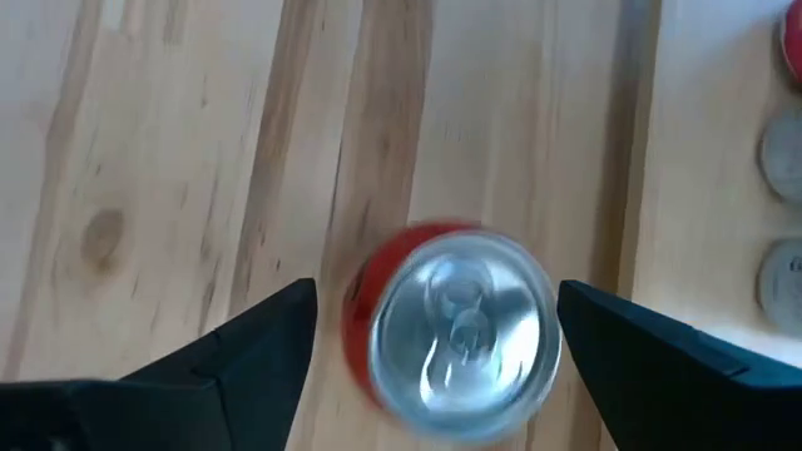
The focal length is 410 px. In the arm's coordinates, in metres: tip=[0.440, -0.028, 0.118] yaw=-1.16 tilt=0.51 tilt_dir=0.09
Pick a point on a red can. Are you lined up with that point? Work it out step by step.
Red can: at (458, 332)
Going straight down, the gripper lands at: (449, 294)
Error right in the picture ~ 0.002 m
Error up in the picture ~ -0.011 m
Picture right, in the arm's axes = (cos(yaw), sin(yaw)) = (cos(-1.16), sin(-1.16)) = (0.399, -0.917)
Picture up, in the arm's axes = (-sin(yaw), cos(yaw)) = (0.917, 0.399)
Move = error right * picture right + error up * picture up = 0.002 * (0.399, -0.917) + (-0.011) * (0.917, 0.399) = (-0.009, -0.006) m
Target = tip + move = (0.440, -0.028) + (-0.009, -0.006) = (0.431, -0.034) m
Length of the move = sqrt((-0.009)**2 + (-0.006)**2) = 0.011 m
Lined up (within 0.02 m)? 0.011 < 0.02, so yes
